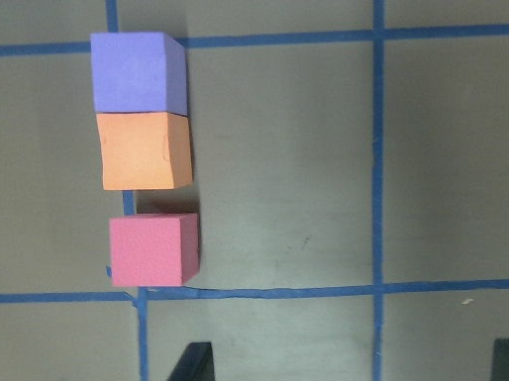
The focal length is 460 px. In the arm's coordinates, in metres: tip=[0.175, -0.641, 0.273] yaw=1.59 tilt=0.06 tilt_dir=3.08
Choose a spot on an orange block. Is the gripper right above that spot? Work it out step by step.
Orange block: pixel (147, 155)
Where the gripper would land: (336, 232)
Offset right in the image ≈ -0.153 m
Offset up in the image ≈ 0.073 m
Image right, in the arm's axes = (cos(yaw), sin(yaw)) = (cos(1.59), sin(1.59)) = (-0.019, 1.000)
Image up, in the arm's axes = (-sin(yaw), cos(yaw)) = (-1.000, -0.019)
Move = offset right × image right + offset up × image up = -0.153 × (-0.019, 1.000) + 0.073 × (-1.000, -0.019) = (-0.070, -0.154) m
Target = tip + move = (0.175, -0.641) + (-0.070, -0.154) = (0.105, -0.795) m
Length of the move = √((-0.070)² + (-0.154)²) = 0.169 m
Lined up (within 0.02 m)? 0.169 ≥ 0.02, so no
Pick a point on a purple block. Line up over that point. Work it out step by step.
Purple block: pixel (138, 66)
Where the gripper would land: (336, 232)
Offset right in the image ≈ -0.153 m
Offset up in the image ≈ 0.142 m
Image right, in the arm's axes = (cos(yaw), sin(yaw)) = (cos(1.59), sin(1.59)) = (-0.019, 1.000)
Image up, in the arm's axes = (-sin(yaw), cos(yaw)) = (-1.000, -0.019)
Move = offset right × image right + offset up × image up = -0.153 × (-0.019, 1.000) + 0.142 × (-1.000, -0.019) = (-0.139, -0.156) m
Target = tip + move = (0.175, -0.641) + (-0.139, -0.156) = (0.036, -0.797) m
Length of the move = √((-0.139)² + (-0.156)²) = 0.209 m
Lined up before the move (within 0.02 m)? 0.209 ≥ 0.02, so no
